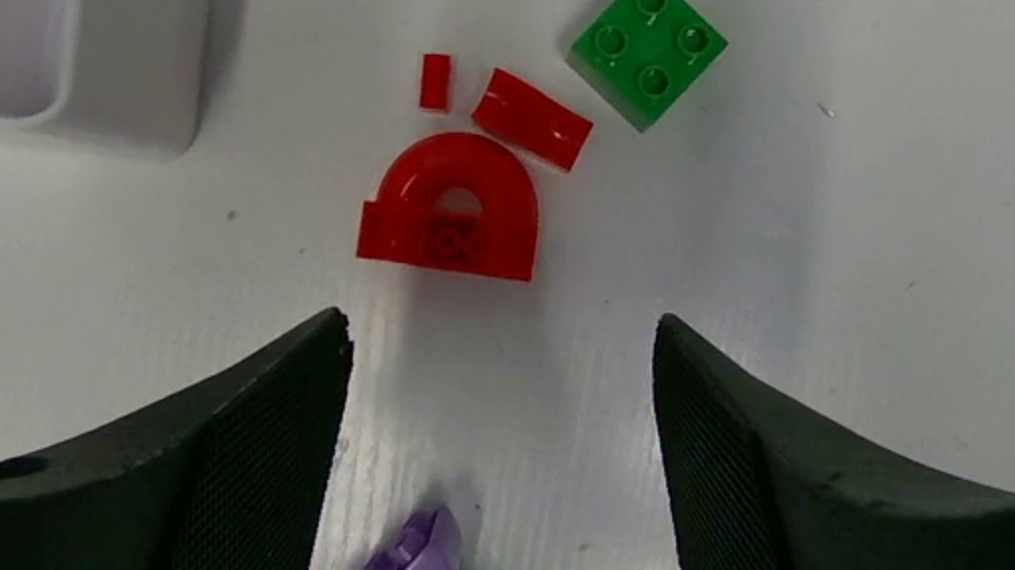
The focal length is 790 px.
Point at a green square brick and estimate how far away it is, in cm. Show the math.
Position in the image: (644, 51)
Endpoints: (602, 95), (688, 6)
Span in pixels = √((688 − 602)² + (95 − 6)²) = 124 px
Actual span ≈ 3.4 cm
Distance from the camera = focal length × actual span / span in pixels = 790 × 3.4 / 124 = 21.7 cm
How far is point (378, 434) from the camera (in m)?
0.231
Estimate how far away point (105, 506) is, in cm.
6.7
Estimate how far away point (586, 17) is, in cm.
23.4
